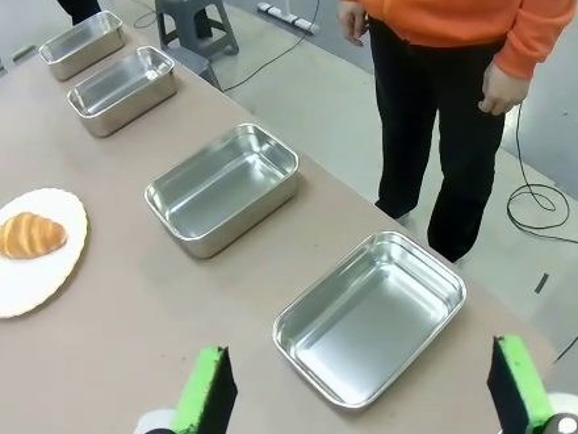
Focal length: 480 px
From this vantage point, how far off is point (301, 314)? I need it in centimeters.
The camera is separated from point (301, 314) by 48.6 cm.
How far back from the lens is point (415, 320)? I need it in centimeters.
The camera sees point (415, 320) at a depth of 50.1 cm.
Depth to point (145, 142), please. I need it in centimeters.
Along the camera's viewing axis, point (145, 142) is 73.8 cm out.
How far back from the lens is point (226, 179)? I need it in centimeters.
Point (226, 179) lies at roughly 66.1 cm from the camera.
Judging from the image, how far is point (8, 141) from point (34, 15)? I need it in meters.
Measured point to point, point (8, 141) and point (34, 15) are 3.322 m apart.
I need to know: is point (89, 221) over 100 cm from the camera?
no
